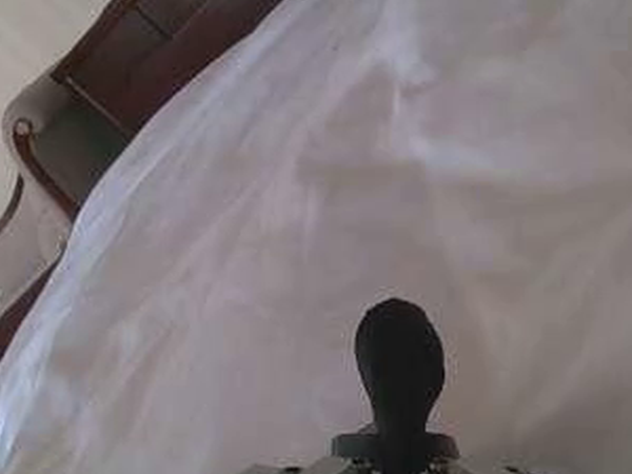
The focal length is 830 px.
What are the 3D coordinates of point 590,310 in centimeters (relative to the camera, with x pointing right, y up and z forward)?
(8.6, -2.3, 25.4)

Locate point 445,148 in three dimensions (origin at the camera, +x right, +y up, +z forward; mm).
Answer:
(64, 43, 403)

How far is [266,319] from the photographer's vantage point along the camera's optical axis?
41.0 cm

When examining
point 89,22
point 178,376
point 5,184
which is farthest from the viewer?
point 5,184

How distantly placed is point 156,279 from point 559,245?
409 millimetres

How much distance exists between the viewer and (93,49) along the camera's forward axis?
292.8 cm

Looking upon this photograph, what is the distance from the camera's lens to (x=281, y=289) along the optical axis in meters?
0.421

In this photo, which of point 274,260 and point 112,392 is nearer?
point 274,260

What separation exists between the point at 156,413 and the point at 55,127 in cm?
271.8

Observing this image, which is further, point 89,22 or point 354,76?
point 89,22

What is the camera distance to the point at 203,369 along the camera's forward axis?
42.2 cm

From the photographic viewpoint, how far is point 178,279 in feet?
1.943

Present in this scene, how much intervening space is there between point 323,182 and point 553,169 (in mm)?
181

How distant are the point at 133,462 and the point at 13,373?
21.73 inches

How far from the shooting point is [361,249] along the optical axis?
0.393 m

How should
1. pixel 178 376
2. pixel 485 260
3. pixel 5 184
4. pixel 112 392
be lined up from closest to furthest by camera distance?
pixel 485 260 → pixel 178 376 → pixel 112 392 → pixel 5 184

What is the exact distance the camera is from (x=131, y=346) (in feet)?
1.838

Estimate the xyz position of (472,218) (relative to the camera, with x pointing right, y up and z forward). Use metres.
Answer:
(0.066, 0.008, 0.344)

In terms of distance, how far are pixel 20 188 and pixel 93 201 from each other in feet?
8.133

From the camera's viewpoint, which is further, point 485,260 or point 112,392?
point 112,392

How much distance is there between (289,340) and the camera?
37.6 centimetres

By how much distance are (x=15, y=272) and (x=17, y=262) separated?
4.8cm

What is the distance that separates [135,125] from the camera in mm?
3040
